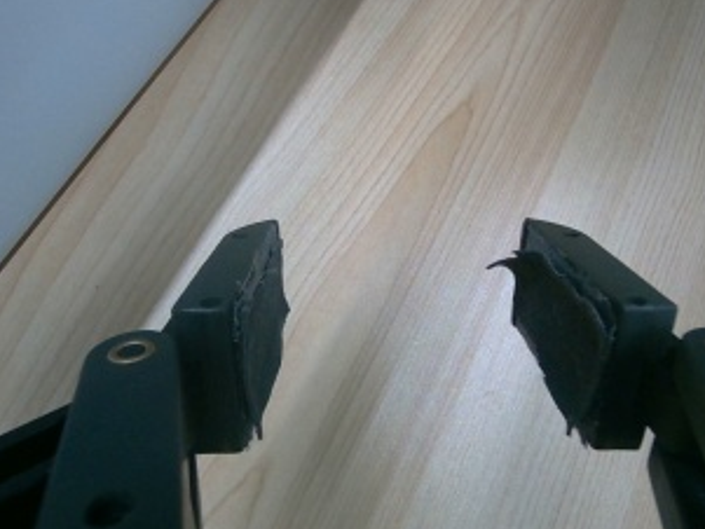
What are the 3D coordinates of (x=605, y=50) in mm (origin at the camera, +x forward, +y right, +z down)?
(205, 104, -88)

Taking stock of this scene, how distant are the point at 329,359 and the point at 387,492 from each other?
0.04m

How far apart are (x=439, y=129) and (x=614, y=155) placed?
69 millimetres

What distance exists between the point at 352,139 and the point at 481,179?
4.8 cm

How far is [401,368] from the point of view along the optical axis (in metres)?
0.16

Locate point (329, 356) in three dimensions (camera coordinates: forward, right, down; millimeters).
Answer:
(155, -7, 28)

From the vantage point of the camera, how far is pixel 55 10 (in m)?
0.12

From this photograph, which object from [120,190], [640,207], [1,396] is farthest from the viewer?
[640,207]

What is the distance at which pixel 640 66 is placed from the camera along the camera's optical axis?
0.20 m

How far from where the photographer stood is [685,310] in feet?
0.57

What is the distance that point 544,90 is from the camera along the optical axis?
195 mm

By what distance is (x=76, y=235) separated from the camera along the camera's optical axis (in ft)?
0.51

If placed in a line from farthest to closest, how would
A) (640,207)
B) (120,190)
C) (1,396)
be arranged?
(640,207) → (120,190) → (1,396)

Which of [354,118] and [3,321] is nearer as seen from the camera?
[3,321]

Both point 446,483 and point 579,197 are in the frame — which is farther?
point 579,197

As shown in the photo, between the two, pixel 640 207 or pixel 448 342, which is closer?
pixel 448 342

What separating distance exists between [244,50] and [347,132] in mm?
48

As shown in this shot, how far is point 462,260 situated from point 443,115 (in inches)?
2.20

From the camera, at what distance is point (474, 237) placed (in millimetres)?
172

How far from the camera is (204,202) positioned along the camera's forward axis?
0.17 metres

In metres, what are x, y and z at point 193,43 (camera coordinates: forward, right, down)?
(0.182, -0.056, -0.079)

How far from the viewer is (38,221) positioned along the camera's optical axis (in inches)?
6.19

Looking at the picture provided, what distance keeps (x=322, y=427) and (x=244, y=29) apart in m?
0.14
